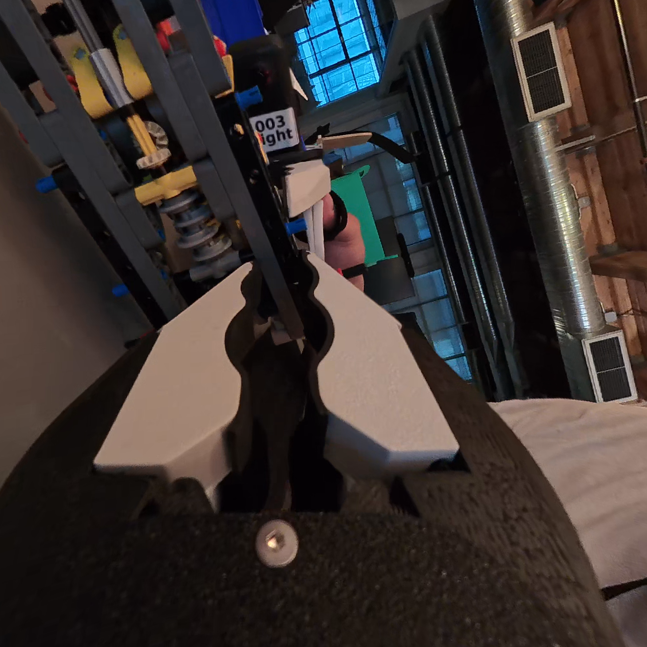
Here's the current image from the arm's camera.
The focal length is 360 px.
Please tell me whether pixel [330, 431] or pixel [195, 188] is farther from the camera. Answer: pixel [195, 188]
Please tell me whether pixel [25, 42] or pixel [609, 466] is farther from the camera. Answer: pixel [609, 466]
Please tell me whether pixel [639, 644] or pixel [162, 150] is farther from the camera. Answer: pixel [639, 644]
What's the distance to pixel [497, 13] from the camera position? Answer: around 3022 millimeters
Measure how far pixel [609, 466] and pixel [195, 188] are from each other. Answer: around 411 millimeters
